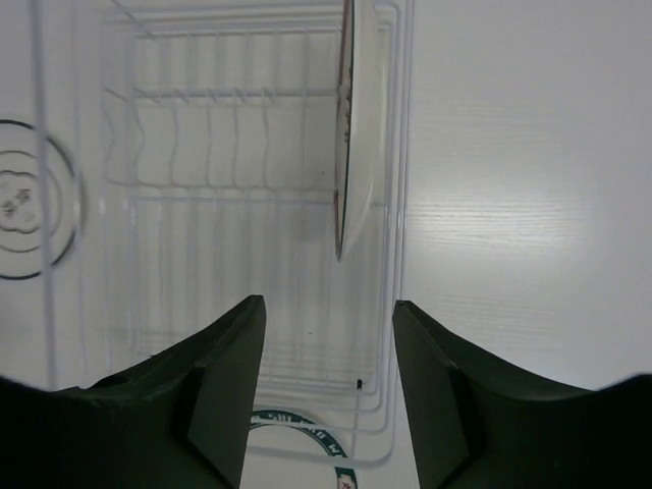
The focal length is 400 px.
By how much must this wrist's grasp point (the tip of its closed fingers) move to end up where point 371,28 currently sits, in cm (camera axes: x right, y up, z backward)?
(2.3, 13.9, -6.2)

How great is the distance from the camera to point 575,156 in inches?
15.02

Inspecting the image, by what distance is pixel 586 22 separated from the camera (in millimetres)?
370

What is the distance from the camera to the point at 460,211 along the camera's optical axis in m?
0.400

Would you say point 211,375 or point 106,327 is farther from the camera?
point 106,327

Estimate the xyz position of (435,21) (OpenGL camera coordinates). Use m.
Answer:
(0.099, 0.222, -0.387)

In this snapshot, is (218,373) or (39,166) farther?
(39,166)

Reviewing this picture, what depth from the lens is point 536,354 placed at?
15.88 inches

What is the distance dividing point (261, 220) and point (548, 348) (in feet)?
1.059

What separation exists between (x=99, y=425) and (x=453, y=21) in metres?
0.440

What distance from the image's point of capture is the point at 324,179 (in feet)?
1.361

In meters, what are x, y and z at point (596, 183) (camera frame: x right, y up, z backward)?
(0.253, 0.063, -0.381)

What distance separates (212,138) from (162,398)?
0.404 meters

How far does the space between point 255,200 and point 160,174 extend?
11.1cm

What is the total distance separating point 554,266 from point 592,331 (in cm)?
7.6

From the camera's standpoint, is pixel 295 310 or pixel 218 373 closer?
pixel 218 373

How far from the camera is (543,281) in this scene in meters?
0.395

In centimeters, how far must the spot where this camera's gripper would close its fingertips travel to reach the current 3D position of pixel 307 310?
28.6

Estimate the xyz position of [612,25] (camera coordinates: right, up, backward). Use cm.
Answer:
(25.9, 20.7, -36.7)

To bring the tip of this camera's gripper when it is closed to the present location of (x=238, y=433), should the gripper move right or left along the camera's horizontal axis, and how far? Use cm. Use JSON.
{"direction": "left", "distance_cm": 2.3}

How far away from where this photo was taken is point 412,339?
116 mm

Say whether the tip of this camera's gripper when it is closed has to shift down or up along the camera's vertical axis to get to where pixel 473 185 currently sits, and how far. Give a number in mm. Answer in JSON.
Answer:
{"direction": "up", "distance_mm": 85}

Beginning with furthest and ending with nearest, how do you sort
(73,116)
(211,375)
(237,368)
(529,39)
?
(73,116) → (529,39) → (237,368) → (211,375)

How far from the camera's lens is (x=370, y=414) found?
43.3 cm

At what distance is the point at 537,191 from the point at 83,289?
0.506 m

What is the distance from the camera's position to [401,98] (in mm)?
397

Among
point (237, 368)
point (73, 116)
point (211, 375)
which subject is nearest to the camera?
point (211, 375)
